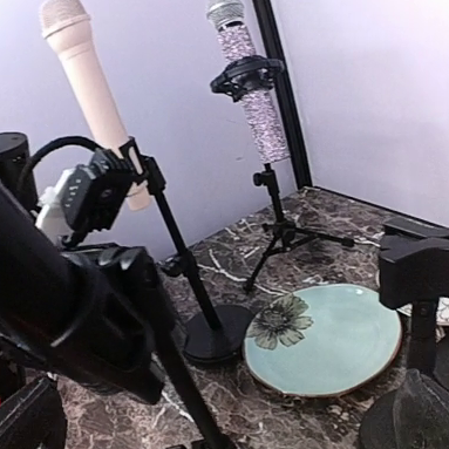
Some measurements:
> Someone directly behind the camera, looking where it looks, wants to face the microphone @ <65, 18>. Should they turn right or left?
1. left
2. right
1
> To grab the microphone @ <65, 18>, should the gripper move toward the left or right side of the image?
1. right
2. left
2
